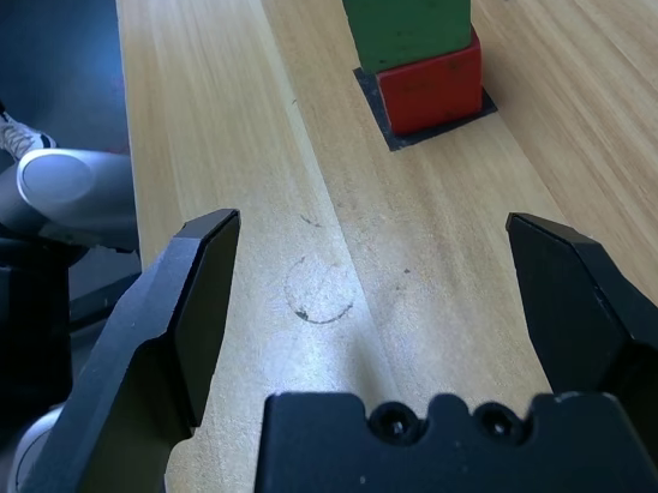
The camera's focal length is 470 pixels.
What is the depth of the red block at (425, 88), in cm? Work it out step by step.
Actual size: about 3.7 cm
Opposite edges: (385, 102), (480, 70)
Size in the image = sqrt((480 - 385)^2 + (102 - 70)^2) = 100 px
Depth = focal length * actual size / size in the image = 470 * 3.7 / 100 = 17.4 cm
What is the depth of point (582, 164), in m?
0.176
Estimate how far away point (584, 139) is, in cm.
18.1
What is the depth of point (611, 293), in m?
0.087
